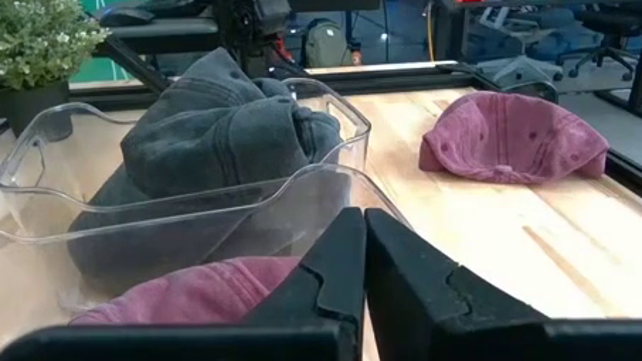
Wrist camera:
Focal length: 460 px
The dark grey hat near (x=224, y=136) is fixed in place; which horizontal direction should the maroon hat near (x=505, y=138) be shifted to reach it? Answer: left
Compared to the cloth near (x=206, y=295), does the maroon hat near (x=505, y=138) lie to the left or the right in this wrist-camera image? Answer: right
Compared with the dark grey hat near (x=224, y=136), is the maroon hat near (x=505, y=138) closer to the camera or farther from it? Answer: farther
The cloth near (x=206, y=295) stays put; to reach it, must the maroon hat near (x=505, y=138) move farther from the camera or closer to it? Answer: closer
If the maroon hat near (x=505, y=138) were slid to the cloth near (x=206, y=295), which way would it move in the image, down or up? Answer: down
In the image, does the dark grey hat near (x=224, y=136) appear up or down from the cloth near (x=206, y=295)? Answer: up
